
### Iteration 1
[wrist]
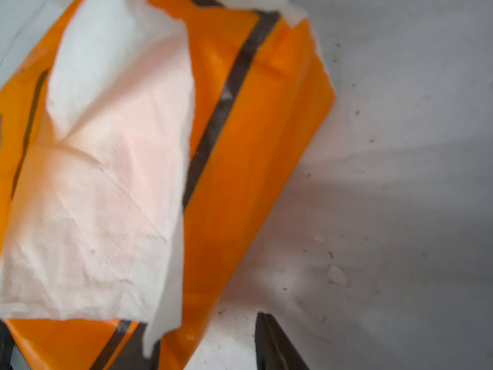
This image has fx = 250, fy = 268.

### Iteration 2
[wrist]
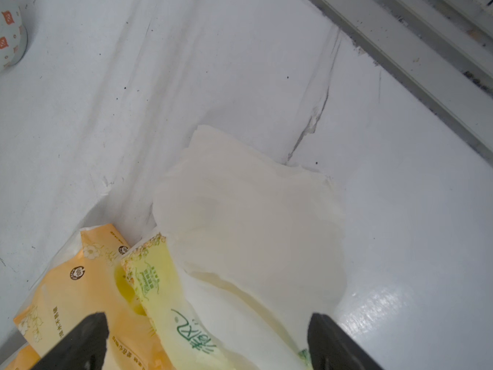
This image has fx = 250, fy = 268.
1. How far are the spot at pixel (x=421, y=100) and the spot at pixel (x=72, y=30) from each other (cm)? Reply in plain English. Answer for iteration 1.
It comes to 11.9 centimetres.
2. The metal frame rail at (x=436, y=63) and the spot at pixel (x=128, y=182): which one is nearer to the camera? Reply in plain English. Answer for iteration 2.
Pretty sure it's the metal frame rail at (x=436, y=63).
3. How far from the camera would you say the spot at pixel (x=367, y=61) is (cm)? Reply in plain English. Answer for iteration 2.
I'd estimate 19.5 centimetres.
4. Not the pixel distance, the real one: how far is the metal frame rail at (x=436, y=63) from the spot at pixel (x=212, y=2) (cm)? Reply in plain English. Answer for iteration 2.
That's roughly 17.2 centimetres.
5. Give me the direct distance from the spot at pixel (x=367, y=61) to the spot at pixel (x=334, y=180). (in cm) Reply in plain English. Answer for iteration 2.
Roughly 8.4 centimetres in a straight line.
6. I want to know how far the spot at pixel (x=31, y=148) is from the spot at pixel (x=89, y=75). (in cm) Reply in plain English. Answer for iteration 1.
I'd say 3.7 centimetres.
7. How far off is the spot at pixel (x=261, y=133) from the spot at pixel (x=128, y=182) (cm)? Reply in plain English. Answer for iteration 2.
Somewhere around 12.8 centimetres.
